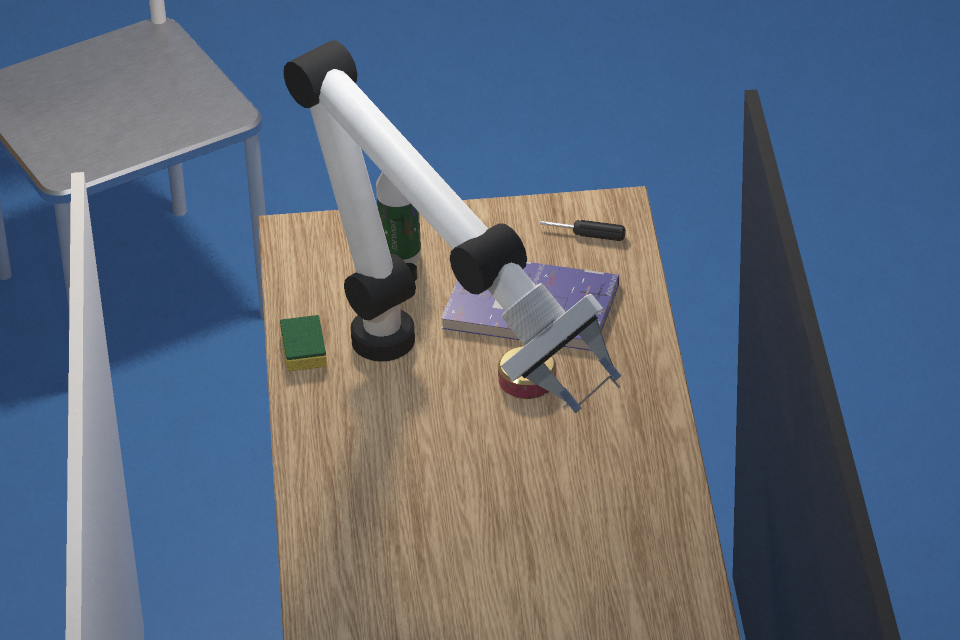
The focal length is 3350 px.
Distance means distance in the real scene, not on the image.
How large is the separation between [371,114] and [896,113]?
2.392 metres

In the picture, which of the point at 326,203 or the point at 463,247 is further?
the point at 326,203

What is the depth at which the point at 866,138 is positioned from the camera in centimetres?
678.1

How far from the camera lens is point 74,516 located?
454.0 centimetres

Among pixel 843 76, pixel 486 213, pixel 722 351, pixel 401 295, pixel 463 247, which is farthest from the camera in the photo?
pixel 843 76

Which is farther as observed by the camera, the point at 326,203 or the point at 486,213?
the point at 326,203

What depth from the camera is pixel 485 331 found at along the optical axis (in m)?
4.966

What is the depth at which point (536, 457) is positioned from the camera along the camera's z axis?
15.603 feet

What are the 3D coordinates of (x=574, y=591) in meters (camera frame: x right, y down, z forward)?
(0.128, 0.368, 4.544)

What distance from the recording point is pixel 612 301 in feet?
16.466

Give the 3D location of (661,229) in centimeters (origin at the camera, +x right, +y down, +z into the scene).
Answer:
(35.6, -17.7, 657.0)

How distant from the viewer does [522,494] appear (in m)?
4.697

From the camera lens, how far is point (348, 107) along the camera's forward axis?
15.374 ft

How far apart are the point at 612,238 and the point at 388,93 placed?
1901 millimetres

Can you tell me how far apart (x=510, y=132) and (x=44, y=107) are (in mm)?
1094

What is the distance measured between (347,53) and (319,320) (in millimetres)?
441

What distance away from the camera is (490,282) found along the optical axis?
453.0 centimetres

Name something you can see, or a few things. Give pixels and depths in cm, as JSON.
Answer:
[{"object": "sponge", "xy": [303, 343], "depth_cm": 492.2}]
